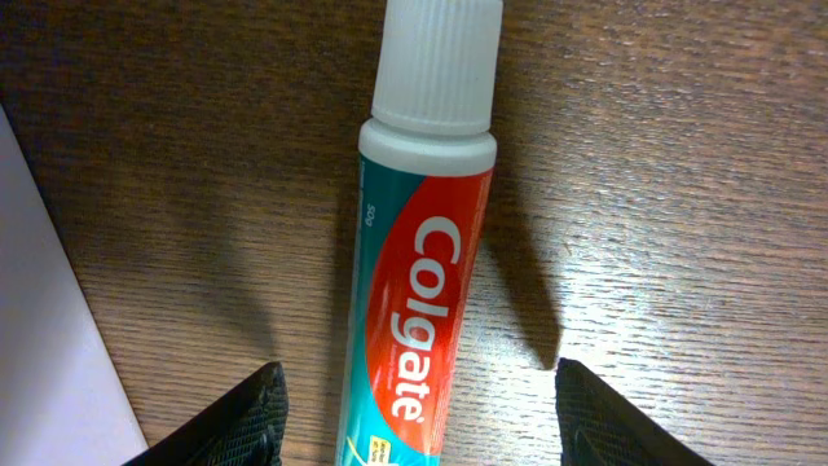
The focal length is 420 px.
finger-to-toothpaste tube at (427, 141) gap (inches) = 2
